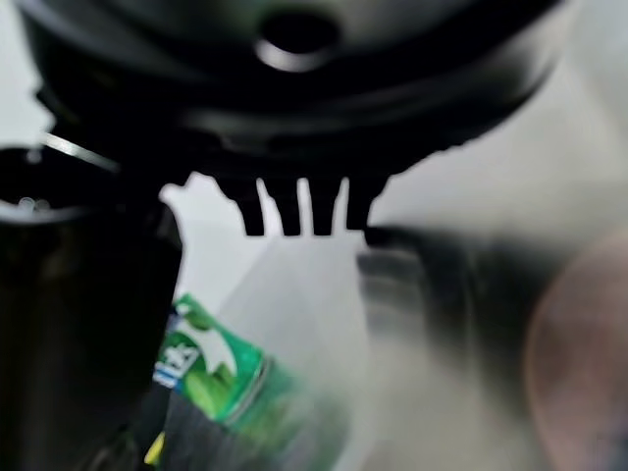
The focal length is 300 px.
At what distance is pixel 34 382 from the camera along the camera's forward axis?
6.1 cm

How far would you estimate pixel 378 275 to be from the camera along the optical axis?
0.12 m

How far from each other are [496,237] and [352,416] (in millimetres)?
70

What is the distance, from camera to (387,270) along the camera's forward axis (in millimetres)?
115

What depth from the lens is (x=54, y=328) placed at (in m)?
0.06

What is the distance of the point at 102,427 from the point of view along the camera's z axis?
0.244 ft

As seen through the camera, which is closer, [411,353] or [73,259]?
[73,259]

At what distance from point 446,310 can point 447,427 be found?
0.03 metres

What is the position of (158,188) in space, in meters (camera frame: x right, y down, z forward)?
(-0.037, -0.014, 0.070)

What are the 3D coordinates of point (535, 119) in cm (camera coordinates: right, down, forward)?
(7.3, -4.2, 9.8)

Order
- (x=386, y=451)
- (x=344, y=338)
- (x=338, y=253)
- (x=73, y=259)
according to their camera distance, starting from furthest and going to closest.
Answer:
(x=338, y=253) > (x=344, y=338) > (x=386, y=451) > (x=73, y=259)

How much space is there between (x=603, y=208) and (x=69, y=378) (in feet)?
0.43

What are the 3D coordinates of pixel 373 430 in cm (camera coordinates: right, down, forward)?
(1.8, 5.4, 8.6)

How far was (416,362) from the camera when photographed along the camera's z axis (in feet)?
0.29

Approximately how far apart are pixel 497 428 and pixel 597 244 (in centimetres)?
4.9

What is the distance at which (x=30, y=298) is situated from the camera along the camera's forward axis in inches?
2.21

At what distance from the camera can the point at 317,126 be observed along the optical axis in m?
0.06

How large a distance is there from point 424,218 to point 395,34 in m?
0.08

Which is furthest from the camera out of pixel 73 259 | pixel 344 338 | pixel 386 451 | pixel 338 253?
pixel 338 253

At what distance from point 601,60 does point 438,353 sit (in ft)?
0.34

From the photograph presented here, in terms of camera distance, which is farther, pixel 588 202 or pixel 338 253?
pixel 338 253

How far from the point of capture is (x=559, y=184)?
83 mm

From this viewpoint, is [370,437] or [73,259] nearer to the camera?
[73,259]
